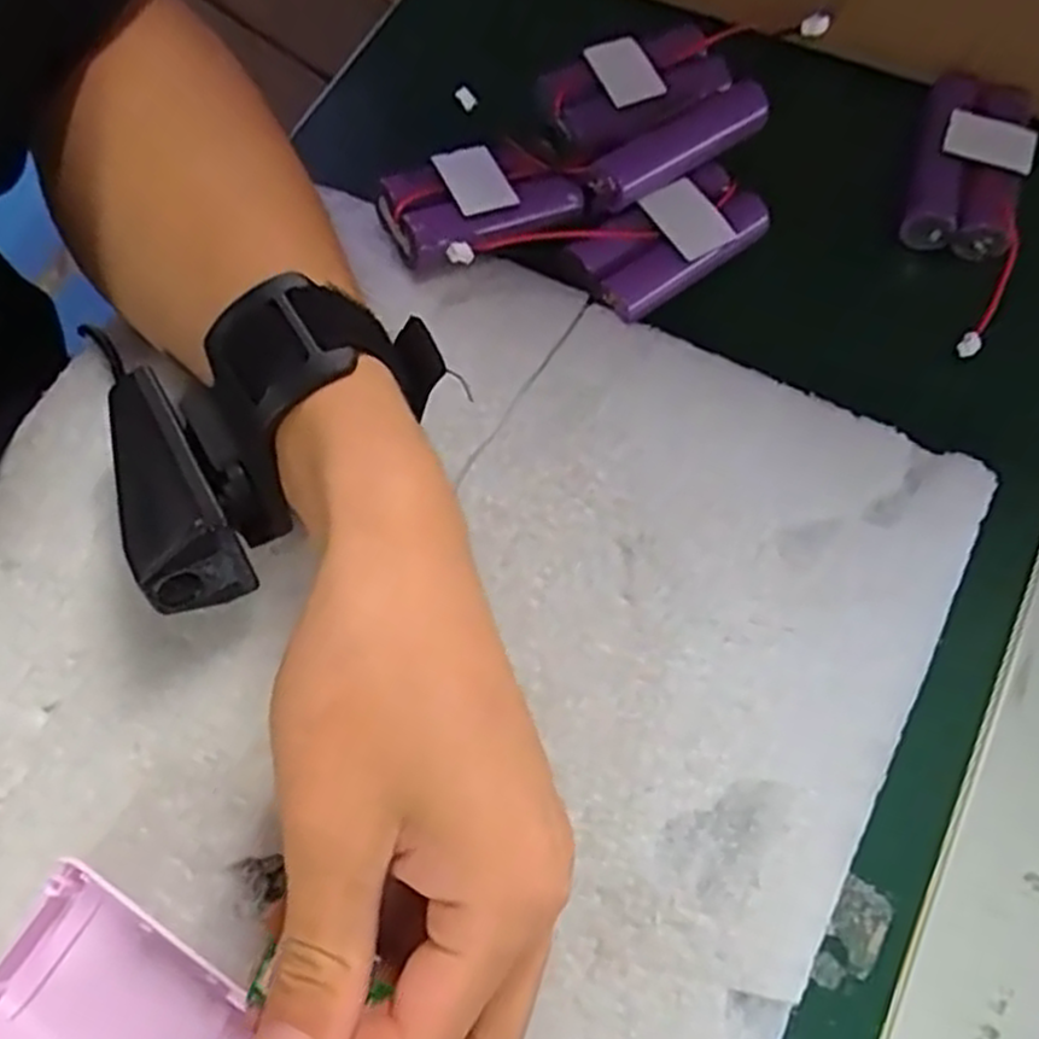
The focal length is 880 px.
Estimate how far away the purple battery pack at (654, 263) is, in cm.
30.5
